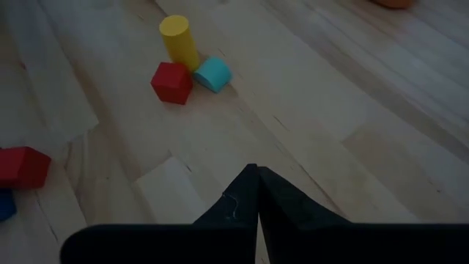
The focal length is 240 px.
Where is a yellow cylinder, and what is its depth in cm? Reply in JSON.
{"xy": [176, 38], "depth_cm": 22.6}
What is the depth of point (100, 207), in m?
0.215
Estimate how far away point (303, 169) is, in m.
0.223
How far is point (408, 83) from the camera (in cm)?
26.2
